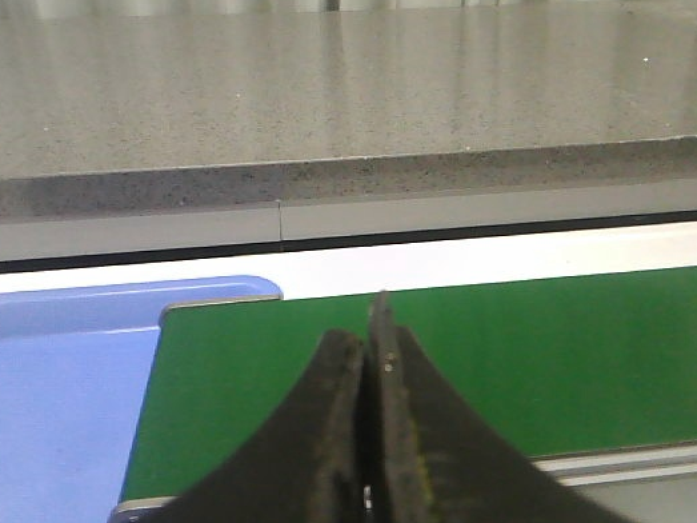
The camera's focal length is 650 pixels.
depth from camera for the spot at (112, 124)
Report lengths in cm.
about 66.1 centimetres
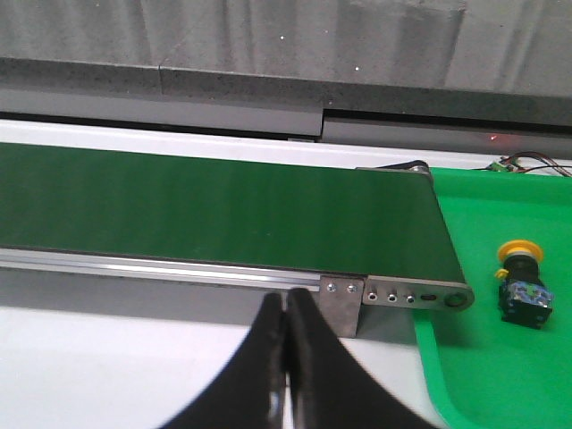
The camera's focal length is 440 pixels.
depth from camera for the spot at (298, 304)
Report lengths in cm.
about 10.2 centimetres
